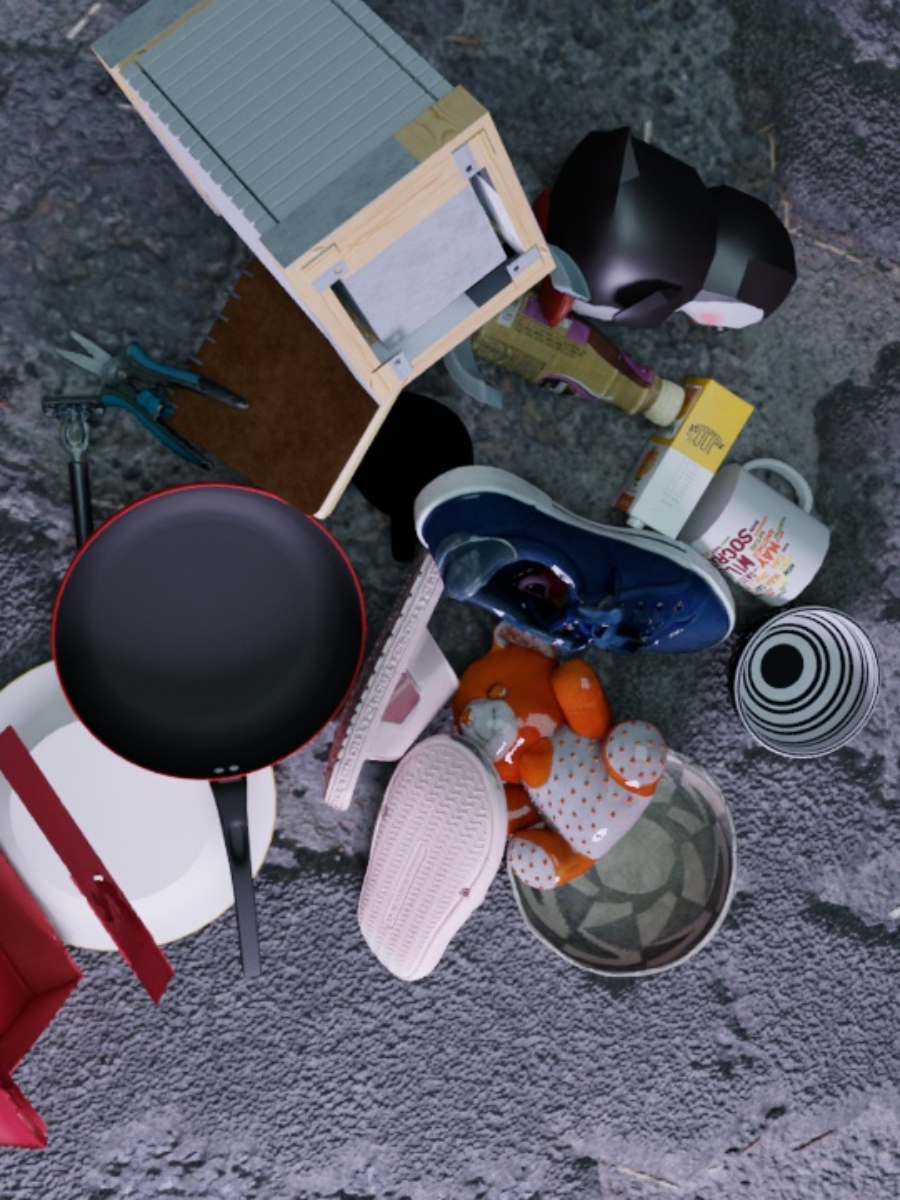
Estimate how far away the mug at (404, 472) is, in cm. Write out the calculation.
Opposite edges: (465, 425), (390, 548)
Real size parallel to the image plane ≈ 10.3 cm
Apparent size = √((465 - 390)² + (548 - 425)²) = 144 px
Focal length ≈ 1530 px
Depth = focal length · real size / apparent size = 1530 · 10.3 / 144 = 109.4 cm
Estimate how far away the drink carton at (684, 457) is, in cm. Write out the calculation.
Opposite edges: (724, 386), (640, 528)
Real size parallel to the image plane ≈ 12.5 cm
Apparent size = √((724 - 640)² + (528 - 386)²) = 165 px
Depth = focal length · real size / apparent size = 1530 · 12.5 / 165 = 115.9 cm
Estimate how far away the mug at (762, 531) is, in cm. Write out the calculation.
Opposite edges: (707, 486), (822, 563)
Real size parallel to the image plane ≈ 10.7 cm
Apparent size = √((822 - 707)² + (563 - 486)²) = 138 px
Depth = focal length · real size / apparent size = 1530 · 10.7 / 138 = 118.6 cm
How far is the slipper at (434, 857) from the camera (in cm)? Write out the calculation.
Opposite edges: (471, 746), (395, 978)
Real size parallel to the image plane ≈ 18.0 cm
Apparent size = √((471 - 395)² + (978 - 746)²) = 244 px
Depth = focal length · real size / apparent size = 1530 · 18.0 / 244 = 112.9 cm
